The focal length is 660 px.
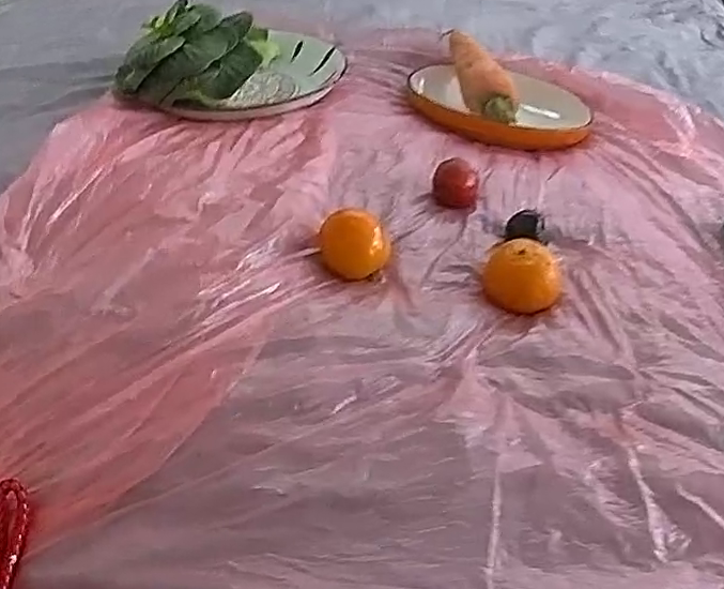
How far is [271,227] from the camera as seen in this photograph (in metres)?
0.386

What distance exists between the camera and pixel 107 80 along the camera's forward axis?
56.2cm

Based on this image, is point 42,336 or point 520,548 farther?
point 42,336

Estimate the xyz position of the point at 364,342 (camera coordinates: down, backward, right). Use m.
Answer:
(0.023, -0.324, 0.001)

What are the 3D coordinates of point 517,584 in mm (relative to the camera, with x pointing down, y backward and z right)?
(108, -232, 63)

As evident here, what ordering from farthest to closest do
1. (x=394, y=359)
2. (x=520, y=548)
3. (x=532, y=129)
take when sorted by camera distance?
(x=532, y=129), (x=394, y=359), (x=520, y=548)

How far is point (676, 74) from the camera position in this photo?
0.857 m

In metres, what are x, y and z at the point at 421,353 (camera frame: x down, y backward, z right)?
(0.029, -0.325, 0.030)

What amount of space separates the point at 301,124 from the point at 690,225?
1.010 feet

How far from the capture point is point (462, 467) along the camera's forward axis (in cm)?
27.2

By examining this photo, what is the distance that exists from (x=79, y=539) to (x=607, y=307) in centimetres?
30.9

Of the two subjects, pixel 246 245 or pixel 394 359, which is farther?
pixel 246 245

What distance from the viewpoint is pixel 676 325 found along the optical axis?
1.218ft

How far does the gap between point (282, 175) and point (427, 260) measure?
0.375 feet

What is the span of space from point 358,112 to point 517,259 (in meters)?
0.243

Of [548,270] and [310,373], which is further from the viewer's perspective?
[548,270]

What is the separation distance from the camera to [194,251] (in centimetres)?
35.9

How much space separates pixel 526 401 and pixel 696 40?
1.160 meters

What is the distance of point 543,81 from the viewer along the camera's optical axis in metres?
0.645

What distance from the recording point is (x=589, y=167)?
1.700 ft

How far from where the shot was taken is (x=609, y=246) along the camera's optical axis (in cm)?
42.5

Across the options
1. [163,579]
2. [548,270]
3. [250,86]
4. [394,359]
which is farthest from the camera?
[250,86]

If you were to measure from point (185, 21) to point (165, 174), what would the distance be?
179 millimetres
